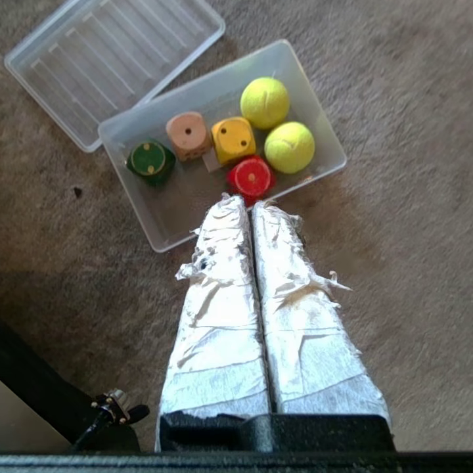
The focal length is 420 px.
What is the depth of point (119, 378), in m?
0.591
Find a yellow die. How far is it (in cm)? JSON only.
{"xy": [233, 139], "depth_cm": 54.7}
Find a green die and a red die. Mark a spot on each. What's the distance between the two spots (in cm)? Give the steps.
Green die: pixel (148, 159), depth ≈ 54.6 cm
Red die: pixel (250, 177), depth ≈ 54.6 cm
Gap across the image ≈ 13.4 cm
Depth gap = 54.6 - 54.6 = 0.0 cm
Distance = √(gap across the image² + depth gap²) = √(13.4² + 0.0²) = 13.4 cm
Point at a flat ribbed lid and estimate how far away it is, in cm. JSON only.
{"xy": [112, 62], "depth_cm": 60.5}
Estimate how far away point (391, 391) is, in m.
0.595
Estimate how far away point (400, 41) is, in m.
0.607
